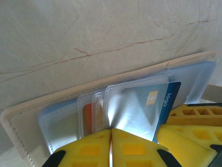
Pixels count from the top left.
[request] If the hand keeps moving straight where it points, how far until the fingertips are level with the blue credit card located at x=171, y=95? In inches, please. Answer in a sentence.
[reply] The approach depth from the fingertips to the blue credit card located at x=171, y=95 is about 1.0 in.
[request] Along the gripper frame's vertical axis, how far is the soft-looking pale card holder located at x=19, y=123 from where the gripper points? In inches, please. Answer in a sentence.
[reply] Looking through the wrist camera, the vertical separation between the gripper's forward line and the soft-looking pale card holder located at x=19, y=123 is 1.0 in up.
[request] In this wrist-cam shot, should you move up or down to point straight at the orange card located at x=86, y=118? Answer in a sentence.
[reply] In the wrist camera image, pointing straight at the orange card located at x=86, y=118 requires the gripper to move up.
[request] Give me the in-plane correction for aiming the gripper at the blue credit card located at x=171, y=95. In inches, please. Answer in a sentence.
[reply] Lining the jaws up with the blue credit card located at x=171, y=95 requires a translation of 1.9 in right and 0.7 in up.
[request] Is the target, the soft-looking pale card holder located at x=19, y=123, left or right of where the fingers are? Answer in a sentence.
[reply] The side of the gripper that the soft-looking pale card holder located at x=19, y=123 is on is the left.
